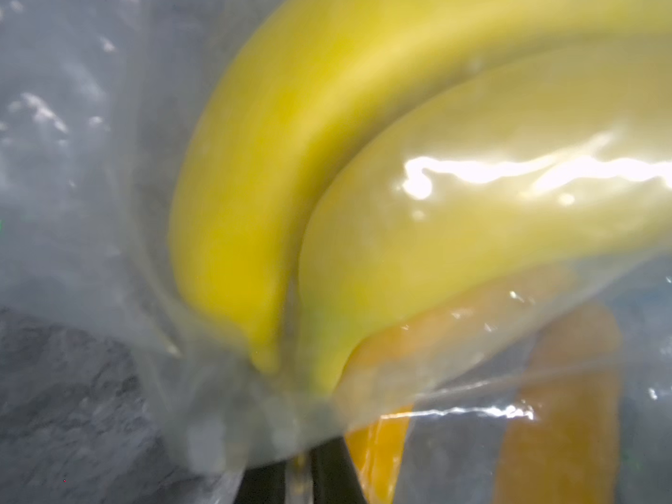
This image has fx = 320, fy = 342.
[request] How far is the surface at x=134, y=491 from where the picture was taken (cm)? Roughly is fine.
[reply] Approx. 9 cm.
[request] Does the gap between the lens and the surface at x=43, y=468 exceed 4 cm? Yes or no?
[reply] Yes.
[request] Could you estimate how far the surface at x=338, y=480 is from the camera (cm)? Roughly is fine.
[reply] Approx. 7 cm.
